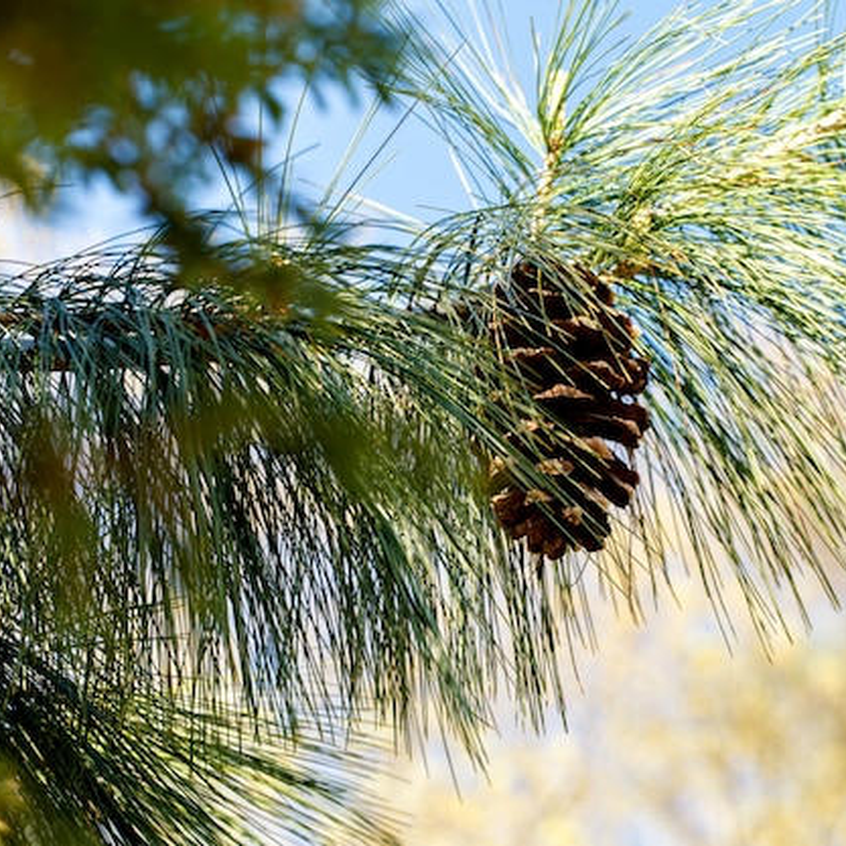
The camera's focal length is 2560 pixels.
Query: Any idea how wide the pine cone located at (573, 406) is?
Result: ~0.2ft
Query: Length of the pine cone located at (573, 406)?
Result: ~0.5ft
